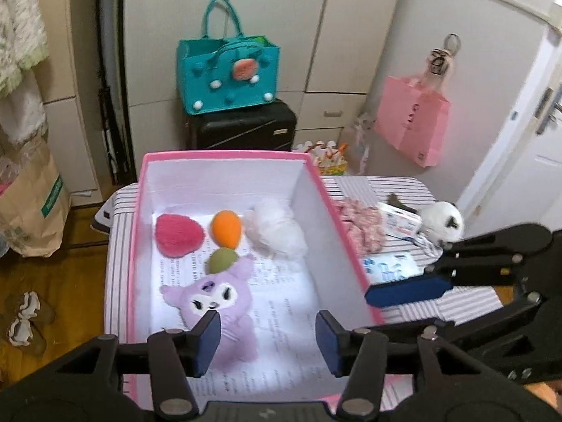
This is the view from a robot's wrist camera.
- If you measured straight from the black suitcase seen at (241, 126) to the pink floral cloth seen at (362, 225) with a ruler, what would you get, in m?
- Best guess: 0.611 metres.
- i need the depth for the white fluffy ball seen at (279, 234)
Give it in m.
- The depth is 0.372 metres.
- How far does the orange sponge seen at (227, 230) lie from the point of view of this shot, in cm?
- The orange sponge seen at (227, 230) sits about 38.1 centimetres away.
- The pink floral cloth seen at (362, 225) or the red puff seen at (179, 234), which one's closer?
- The red puff sits closer.
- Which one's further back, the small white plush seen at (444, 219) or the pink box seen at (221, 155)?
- The small white plush is farther.
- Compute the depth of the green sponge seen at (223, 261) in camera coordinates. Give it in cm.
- Roughly 33.6 centimetres.
